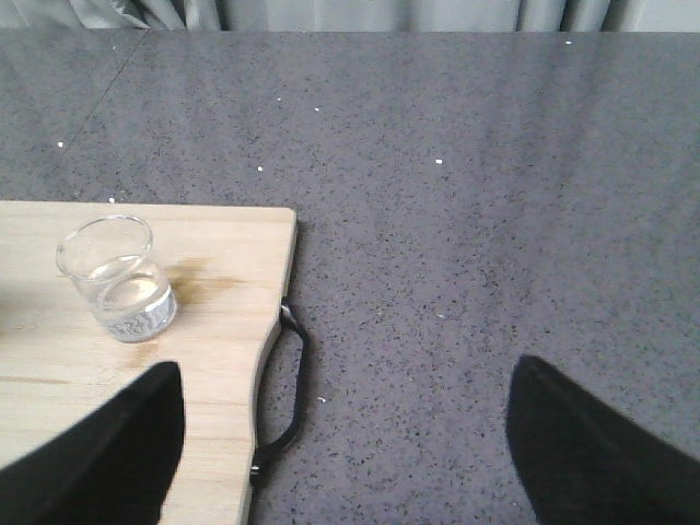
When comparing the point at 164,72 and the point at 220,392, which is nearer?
the point at 220,392

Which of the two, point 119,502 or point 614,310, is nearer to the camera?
point 119,502

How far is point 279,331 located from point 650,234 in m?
0.278

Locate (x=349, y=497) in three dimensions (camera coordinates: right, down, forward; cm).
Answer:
(-0.2, 12.4, 27.2)

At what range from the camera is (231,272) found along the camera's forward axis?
1.161ft

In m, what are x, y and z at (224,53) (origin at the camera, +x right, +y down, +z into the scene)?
(-0.144, -0.220, 0.601)

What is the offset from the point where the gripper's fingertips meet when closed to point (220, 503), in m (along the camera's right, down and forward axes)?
(-0.063, 0.087, 0.136)

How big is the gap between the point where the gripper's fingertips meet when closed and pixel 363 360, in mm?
212

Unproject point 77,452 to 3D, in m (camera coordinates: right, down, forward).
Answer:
(-0.040, 0.029, 0.078)

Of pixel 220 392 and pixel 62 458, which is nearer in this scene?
pixel 62 458

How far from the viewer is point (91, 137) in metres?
0.493

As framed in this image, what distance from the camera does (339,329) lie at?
342 millimetres

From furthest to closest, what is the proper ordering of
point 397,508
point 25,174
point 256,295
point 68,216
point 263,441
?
1. point 25,174
2. point 68,216
3. point 256,295
4. point 263,441
5. point 397,508

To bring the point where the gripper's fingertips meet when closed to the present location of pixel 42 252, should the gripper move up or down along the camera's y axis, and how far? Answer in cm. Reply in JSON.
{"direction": "up", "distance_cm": 3.1}

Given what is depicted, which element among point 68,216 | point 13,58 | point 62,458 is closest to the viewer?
point 62,458

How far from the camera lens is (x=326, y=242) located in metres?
0.397

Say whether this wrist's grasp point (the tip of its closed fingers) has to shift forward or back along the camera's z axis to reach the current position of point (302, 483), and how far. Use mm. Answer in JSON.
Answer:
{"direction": "forward", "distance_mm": 159}

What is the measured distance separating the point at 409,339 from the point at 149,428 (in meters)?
0.255

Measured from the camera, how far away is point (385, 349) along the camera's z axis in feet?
1.089

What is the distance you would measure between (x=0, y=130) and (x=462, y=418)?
48.5cm

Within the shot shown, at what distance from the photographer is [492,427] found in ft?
0.975

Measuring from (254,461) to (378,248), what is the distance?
17.6 centimetres

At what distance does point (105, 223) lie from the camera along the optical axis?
0.997ft

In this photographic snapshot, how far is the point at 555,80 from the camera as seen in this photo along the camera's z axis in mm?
550

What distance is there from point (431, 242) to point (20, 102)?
0.437 meters

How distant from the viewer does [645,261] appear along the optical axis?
1.244 feet

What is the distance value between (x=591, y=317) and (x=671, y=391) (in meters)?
0.060
